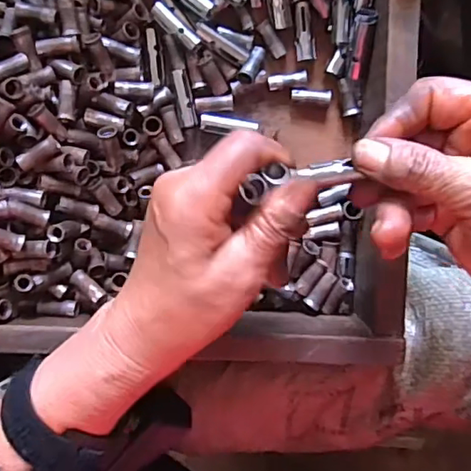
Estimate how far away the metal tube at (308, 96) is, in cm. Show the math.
Edge pixels: (290, 94), (332, 98)
True size ≈ 2.7 cm
Size in pixels = √((332 − 290)² + (98 − 94)²) = 42 px
Focal length ≈ 540 px
Depth = focal length × true size ÷ size in pixels = 540 × 2.7 ÷ 42 = 34.7 cm
